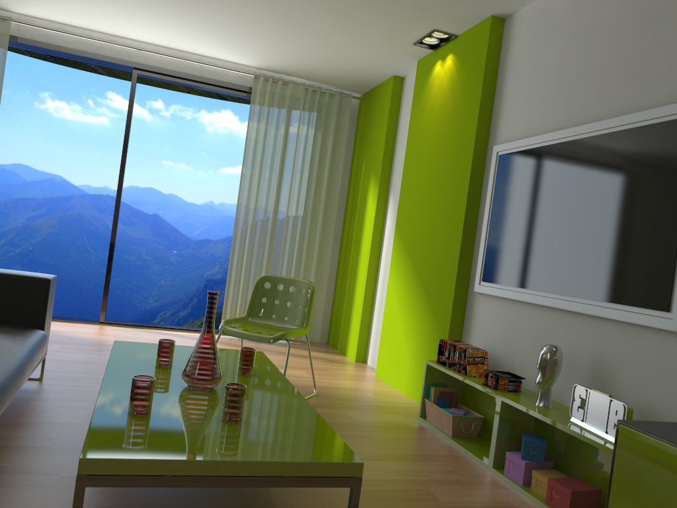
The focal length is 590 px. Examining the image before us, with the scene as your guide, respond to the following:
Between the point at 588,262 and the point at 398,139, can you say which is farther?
the point at 398,139

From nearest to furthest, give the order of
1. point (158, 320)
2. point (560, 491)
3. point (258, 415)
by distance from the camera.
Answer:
point (258, 415), point (560, 491), point (158, 320)

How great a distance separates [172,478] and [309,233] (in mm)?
4394

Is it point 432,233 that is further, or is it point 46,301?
point 432,233

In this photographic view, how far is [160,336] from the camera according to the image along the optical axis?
532 cm

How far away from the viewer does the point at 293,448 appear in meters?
1.83

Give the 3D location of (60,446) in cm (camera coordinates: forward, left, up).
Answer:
(249, 118, -82)

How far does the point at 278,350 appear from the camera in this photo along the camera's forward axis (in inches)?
212

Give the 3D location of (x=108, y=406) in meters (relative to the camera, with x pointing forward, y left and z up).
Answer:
(2.00, 0.79, -0.52)

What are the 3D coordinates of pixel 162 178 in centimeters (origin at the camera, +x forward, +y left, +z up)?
(1152, 346, 149)

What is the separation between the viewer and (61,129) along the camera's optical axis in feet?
35.4

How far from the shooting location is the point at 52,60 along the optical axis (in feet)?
34.9

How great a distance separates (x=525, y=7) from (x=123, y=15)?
3119 mm

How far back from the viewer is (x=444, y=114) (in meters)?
4.27

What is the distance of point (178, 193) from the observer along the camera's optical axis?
1163 centimetres

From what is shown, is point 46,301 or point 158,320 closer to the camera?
point 46,301

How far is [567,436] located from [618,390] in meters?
0.37

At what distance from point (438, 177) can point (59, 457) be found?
2.97 m

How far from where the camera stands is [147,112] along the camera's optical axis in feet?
37.3

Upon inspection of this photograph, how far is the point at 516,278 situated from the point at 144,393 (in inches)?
85.6

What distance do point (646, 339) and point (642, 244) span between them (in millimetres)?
403

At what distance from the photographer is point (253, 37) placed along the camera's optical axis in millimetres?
4836

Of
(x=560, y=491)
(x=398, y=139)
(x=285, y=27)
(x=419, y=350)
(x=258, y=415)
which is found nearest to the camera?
(x=258, y=415)
